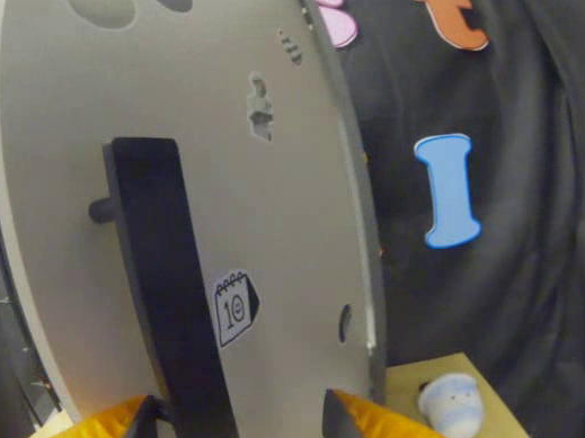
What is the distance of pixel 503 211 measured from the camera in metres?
0.847

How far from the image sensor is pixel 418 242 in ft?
2.903

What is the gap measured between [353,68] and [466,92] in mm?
294

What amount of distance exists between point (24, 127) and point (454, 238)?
925 mm

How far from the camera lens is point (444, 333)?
35.96 inches

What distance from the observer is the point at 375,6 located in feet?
2.620

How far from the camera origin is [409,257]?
2.928 ft

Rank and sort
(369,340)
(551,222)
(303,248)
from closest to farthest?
(303,248) < (369,340) < (551,222)

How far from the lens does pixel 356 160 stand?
0.404 metres

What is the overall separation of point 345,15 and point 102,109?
35.26 inches

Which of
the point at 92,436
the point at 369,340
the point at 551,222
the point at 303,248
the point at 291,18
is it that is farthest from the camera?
the point at 551,222

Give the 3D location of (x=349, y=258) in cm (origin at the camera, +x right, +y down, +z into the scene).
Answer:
(6.0, 4.5, 37.4)

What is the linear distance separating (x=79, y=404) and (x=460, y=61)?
1.036 m

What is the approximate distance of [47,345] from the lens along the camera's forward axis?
102 millimetres

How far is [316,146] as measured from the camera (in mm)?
333

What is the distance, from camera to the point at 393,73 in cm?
82.6

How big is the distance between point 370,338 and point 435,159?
1.969 feet

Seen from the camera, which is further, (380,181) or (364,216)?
(380,181)

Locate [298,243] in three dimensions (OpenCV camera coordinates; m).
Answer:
(0.004, 0.021, 0.277)

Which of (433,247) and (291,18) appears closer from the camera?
(291,18)

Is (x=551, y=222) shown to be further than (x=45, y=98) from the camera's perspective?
Yes

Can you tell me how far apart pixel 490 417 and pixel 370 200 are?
0.594m

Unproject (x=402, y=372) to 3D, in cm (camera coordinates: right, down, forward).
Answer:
(31.3, 45.9, 88.6)
